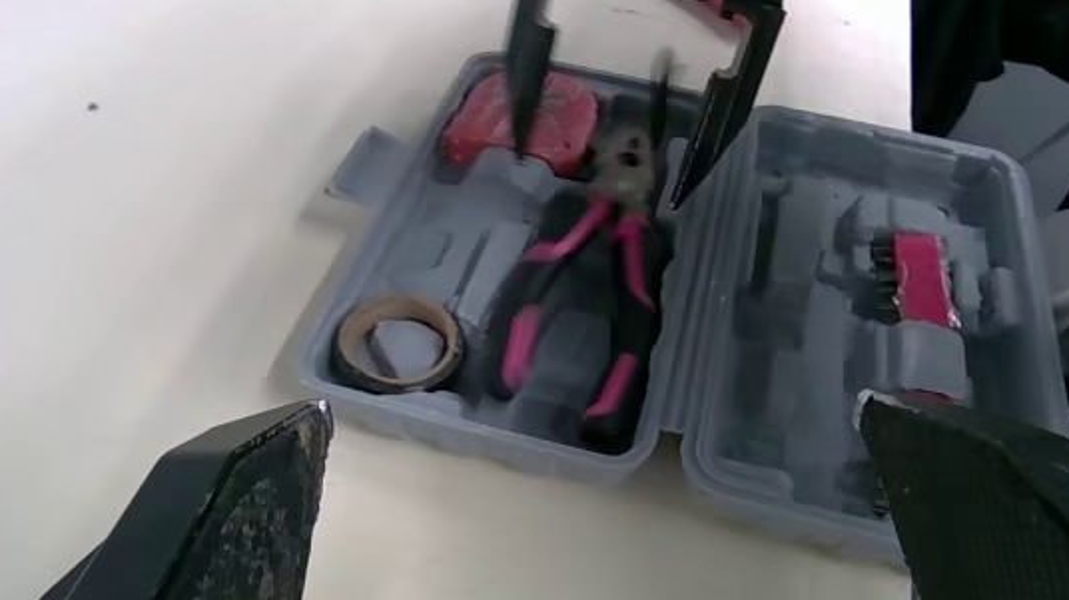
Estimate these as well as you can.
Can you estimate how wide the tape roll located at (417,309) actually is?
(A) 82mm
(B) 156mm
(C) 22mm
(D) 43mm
D
